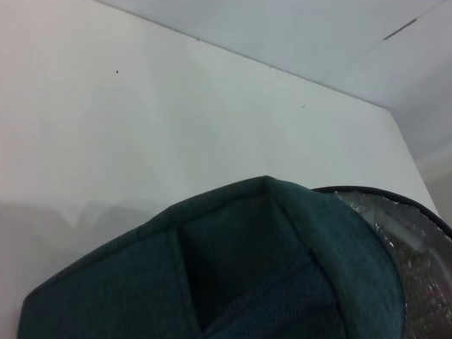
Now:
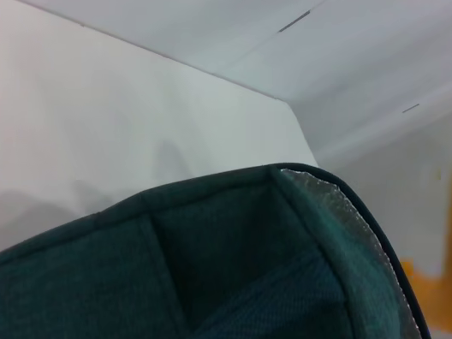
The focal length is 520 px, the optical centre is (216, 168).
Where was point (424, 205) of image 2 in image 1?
out of view
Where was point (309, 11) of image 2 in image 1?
[416, 19]
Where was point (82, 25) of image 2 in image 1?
[197, 40]
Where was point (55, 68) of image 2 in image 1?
[175, 80]
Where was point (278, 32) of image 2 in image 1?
[382, 40]
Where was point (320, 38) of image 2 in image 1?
[425, 46]
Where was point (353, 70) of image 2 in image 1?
out of view
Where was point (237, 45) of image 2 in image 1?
[340, 54]
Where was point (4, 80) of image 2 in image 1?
[135, 92]
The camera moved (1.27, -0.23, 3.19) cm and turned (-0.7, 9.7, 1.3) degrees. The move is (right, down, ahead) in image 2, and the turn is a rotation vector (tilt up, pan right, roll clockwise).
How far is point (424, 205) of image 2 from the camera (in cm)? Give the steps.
Match in image 1: out of view, so can't triangulate
Estimated depth ~ 159.0 cm
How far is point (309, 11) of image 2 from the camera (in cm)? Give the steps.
Match in image 1: (416, 19)
Lens distortion: small
Without the rotation = (416, 19) rotated by (0.7, -9.7, -1.3) degrees = (317, 16)
Parallax in x = 317 - 309 = 8 px, too small to triangulate
Estimated depth ~ 62.1 cm
